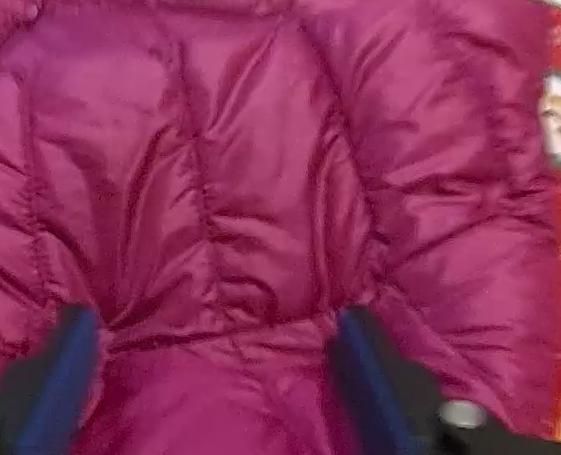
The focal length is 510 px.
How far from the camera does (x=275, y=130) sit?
0.447 ft

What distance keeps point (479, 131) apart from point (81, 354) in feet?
0.389

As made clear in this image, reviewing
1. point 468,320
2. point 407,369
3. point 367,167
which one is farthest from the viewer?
point 367,167

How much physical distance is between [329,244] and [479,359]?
0.155 ft

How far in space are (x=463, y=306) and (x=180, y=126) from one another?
0.085 meters

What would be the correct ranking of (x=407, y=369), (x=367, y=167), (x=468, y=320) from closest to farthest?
(x=407, y=369) < (x=468, y=320) < (x=367, y=167)

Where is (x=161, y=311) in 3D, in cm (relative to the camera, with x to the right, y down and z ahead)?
(-2.7, 2.0, 11.6)

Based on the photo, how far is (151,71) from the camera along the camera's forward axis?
13.7cm

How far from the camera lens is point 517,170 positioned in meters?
0.135

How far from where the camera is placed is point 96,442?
3.62 inches

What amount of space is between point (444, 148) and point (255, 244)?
2.32 inches

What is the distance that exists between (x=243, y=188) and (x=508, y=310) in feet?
0.240

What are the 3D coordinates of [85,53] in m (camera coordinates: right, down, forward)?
(-0.062, -0.055, 0.148)

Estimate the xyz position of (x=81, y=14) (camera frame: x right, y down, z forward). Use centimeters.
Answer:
(-8.0, -8.7, 18.5)

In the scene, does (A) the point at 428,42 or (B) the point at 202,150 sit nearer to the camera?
(B) the point at 202,150

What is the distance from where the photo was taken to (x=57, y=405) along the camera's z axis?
0.249ft

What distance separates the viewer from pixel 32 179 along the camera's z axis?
117 millimetres

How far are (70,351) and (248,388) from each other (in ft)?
0.129

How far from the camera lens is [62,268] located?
114 millimetres

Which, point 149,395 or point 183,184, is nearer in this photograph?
point 149,395

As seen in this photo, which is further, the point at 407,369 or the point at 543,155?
the point at 543,155

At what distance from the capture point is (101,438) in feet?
0.303

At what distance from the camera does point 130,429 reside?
9.5cm
